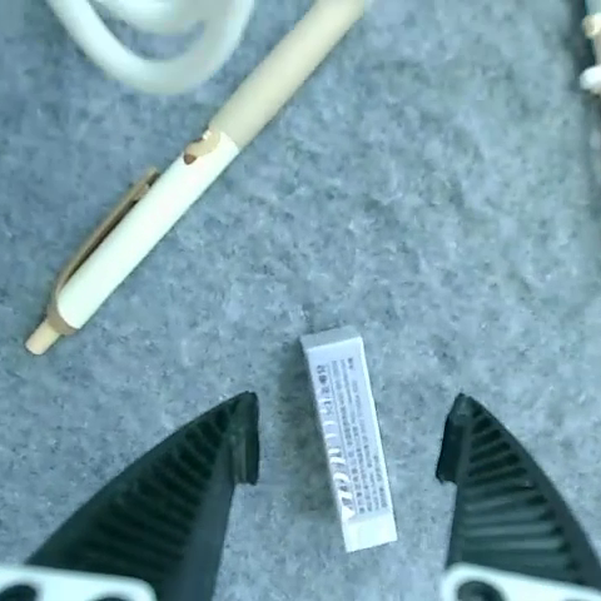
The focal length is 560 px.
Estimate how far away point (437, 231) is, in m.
0.159
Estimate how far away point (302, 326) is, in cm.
16.1
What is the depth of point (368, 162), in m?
0.154
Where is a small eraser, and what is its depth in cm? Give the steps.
Position in the image: (347, 438)
Edges: (329, 331), (375, 547)
Apparent span = √((375 − 329)² + (547 − 331)²) = 221 px
True span ≈ 6.1 cm
Distance from the camera = focal length × true span ÷ apparent span = 560 × 6.1 ÷ 221 = 15.5 cm
